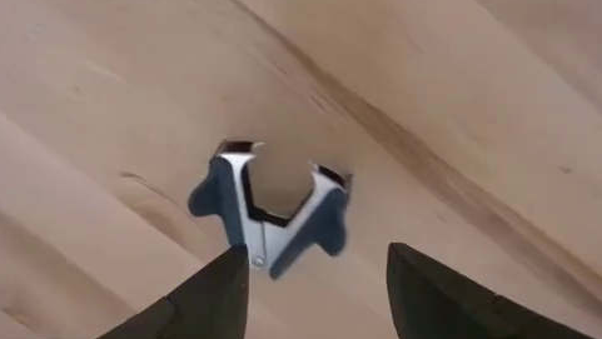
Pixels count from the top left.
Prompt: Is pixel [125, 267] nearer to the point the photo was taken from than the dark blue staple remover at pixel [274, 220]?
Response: no

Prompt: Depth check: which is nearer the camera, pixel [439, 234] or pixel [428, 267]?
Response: pixel [428, 267]

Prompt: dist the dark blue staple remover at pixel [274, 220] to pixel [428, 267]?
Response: 0.068 m

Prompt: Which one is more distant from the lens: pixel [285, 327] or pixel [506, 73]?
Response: pixel [285, 327]

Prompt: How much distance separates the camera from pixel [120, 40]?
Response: 0.147 m

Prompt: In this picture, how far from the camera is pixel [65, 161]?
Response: 0.163 m

